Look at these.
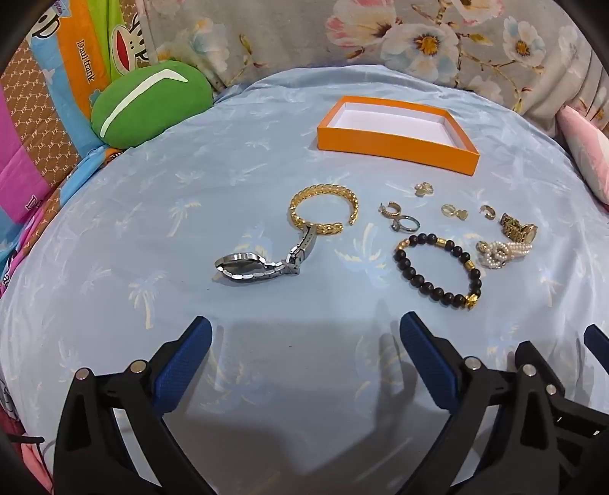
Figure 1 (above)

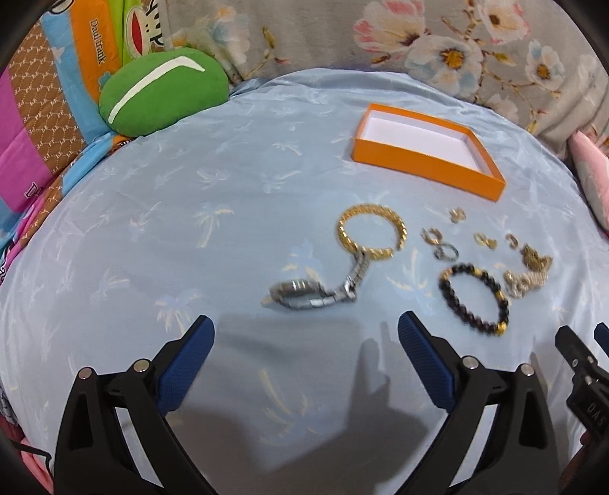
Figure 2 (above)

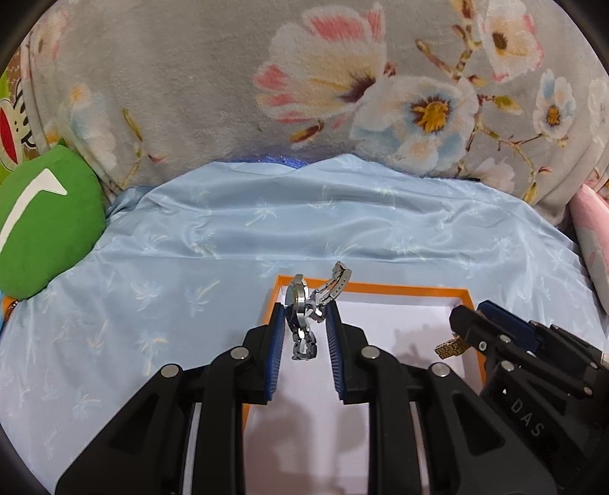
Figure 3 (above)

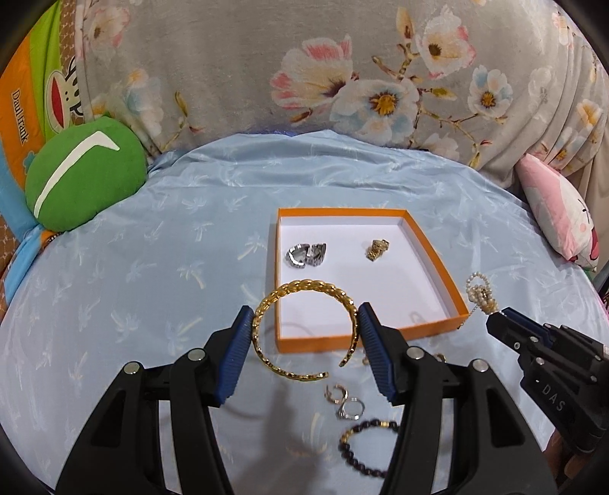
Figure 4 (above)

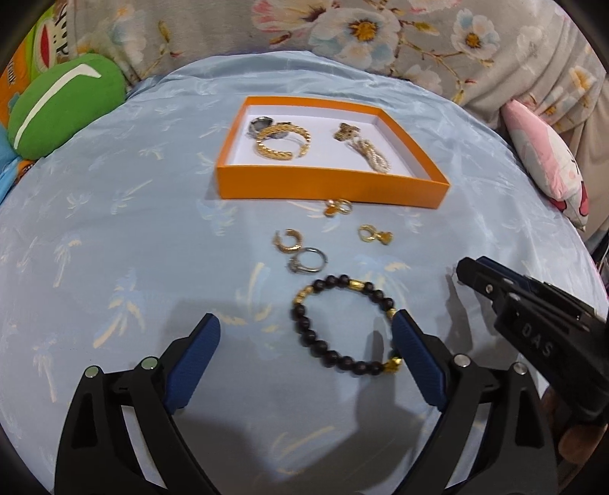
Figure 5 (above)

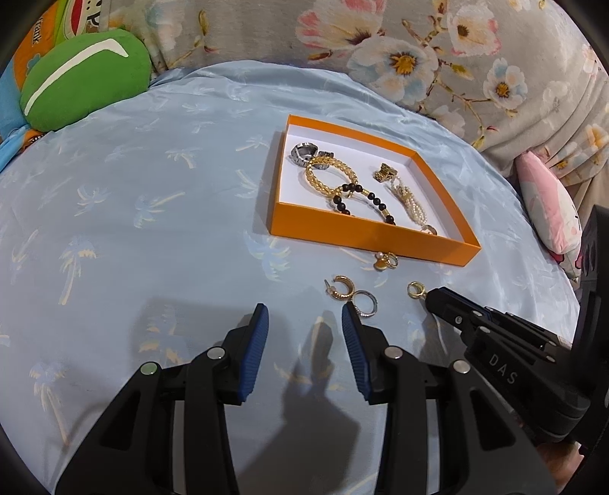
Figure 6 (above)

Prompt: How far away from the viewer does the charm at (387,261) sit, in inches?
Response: 7.2 inches or so.

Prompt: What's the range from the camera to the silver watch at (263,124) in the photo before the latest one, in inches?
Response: About 10.0 inches from the camera.

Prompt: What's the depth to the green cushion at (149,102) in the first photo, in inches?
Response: Roughly 16.1 inches from the viewpoint.

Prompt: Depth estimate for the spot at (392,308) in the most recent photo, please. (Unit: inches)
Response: The camera is 6.2 inches from the spot at (392,308) in the most recent photo.

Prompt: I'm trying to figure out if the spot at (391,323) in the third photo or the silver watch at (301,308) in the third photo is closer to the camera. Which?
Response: The silver watch at (301,308) in the third photo is nearer.

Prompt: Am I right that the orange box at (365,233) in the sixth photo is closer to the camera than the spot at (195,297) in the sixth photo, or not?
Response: nope

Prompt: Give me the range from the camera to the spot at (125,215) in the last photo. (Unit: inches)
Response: That's 5.9 inches.

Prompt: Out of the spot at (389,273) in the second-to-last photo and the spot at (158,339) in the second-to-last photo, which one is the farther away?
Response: The spot at (389,273) in the second-to-last photo is deeper.

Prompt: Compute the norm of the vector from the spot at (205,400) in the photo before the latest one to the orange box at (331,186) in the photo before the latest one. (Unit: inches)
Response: I'd say 6.7 inches.

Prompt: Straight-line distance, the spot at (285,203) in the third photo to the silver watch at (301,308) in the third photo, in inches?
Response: ~8.4 inches

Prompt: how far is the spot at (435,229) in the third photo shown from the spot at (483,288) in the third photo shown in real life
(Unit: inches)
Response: Close to 4.2 inches.

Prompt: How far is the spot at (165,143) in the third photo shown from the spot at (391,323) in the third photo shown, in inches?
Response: I'd say 16.3 inches.

